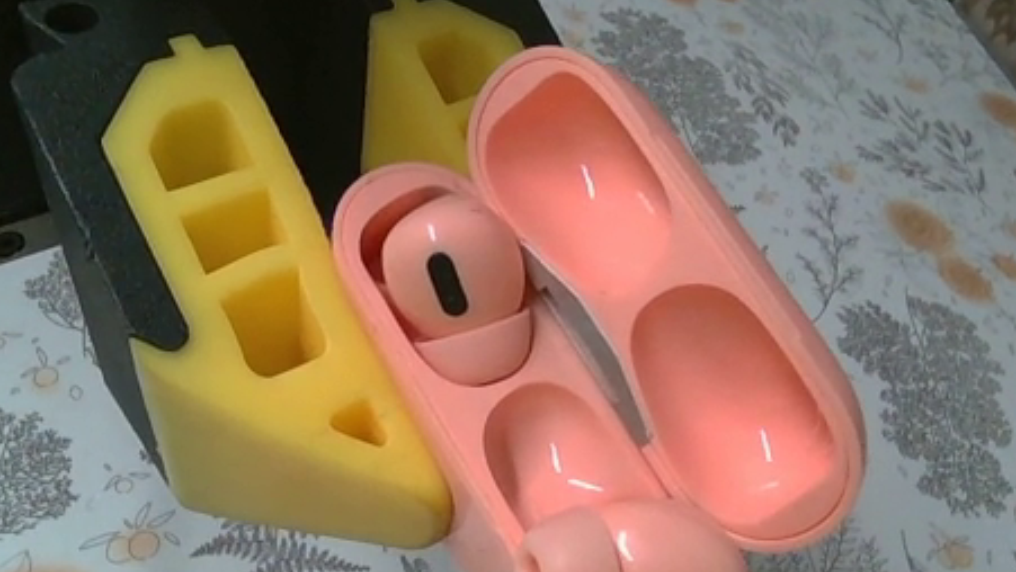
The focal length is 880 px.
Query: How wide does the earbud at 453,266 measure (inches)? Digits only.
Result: 0.6
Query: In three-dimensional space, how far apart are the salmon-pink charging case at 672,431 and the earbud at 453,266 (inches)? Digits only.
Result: 1.1
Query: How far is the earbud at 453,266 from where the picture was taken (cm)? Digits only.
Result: 9.2
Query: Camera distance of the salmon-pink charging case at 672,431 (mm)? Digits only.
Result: 93
